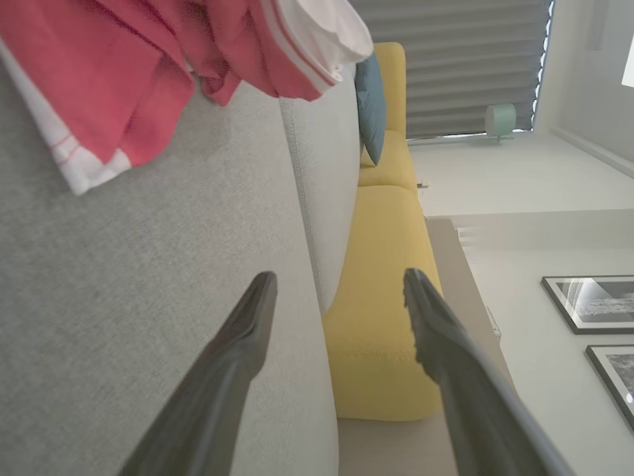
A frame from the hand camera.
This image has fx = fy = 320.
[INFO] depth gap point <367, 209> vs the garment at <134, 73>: 1.3 meters
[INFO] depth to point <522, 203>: 2.0 meters
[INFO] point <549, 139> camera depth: 3.2 meters
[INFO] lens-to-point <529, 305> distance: 1.6 meters
